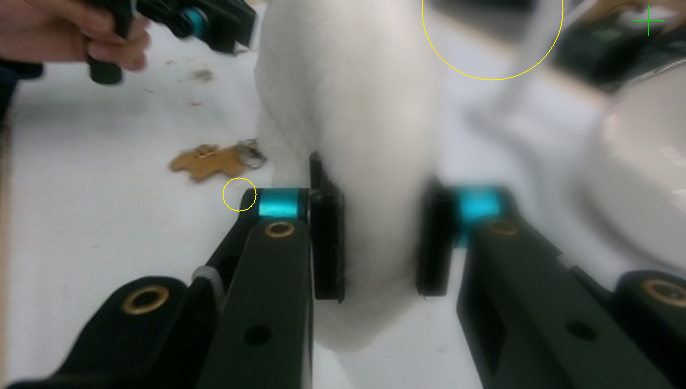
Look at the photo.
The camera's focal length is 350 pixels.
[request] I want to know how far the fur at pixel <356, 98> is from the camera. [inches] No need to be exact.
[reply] about 4 in
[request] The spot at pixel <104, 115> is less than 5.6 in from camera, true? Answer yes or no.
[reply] no
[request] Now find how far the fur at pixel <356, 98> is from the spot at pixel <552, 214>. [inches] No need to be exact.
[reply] about 8 in
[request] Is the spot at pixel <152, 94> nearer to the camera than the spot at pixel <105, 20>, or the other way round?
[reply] the spot at pixel <105, 20>
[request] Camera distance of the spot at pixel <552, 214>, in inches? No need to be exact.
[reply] about 10 in
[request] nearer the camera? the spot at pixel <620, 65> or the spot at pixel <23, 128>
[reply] the spot at pixel <23, 128>
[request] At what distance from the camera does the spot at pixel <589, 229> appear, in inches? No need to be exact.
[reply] about 9 in
